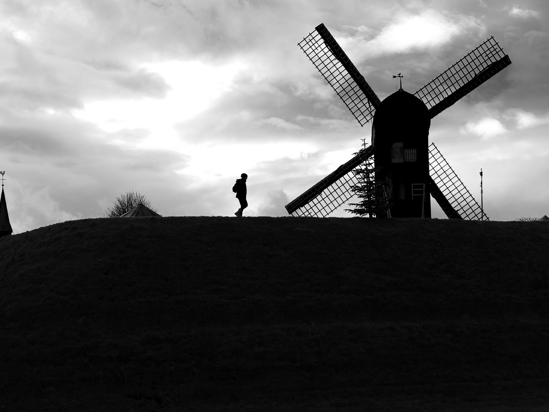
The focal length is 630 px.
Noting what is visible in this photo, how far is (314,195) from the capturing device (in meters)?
47.3

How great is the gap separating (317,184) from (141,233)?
15.8m

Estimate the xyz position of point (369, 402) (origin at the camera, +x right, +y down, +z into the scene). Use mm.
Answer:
(3736, 7707, 24817)

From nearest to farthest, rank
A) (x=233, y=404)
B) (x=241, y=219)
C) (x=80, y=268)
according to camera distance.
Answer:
(x=233, y=404), (x=80, y=268), (x=241, y=219)

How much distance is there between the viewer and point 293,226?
38400 mm

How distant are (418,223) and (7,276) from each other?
2460 centimetres

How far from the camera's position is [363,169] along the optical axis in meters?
40.6

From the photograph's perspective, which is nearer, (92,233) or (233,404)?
(233,404)

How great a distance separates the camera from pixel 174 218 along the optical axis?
126 ft

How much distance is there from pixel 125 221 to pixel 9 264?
274 inches

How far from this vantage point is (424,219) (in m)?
41.1

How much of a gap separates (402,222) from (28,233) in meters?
23.5

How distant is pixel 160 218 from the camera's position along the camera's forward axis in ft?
126

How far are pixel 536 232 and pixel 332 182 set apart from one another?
1454 centimetres

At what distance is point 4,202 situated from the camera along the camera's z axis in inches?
1969

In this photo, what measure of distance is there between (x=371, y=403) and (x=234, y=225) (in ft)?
51.9

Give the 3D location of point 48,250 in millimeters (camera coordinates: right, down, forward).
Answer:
(-12806, 2514, 35444)

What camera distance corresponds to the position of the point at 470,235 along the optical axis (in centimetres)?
3927

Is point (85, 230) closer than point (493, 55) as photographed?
Yes

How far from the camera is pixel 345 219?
40.3 metres

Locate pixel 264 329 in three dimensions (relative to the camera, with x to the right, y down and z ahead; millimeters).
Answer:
(-461, 5609, 28731)

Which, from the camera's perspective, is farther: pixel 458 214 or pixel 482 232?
pixel 458 214

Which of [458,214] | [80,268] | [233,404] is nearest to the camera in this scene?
[233,404]
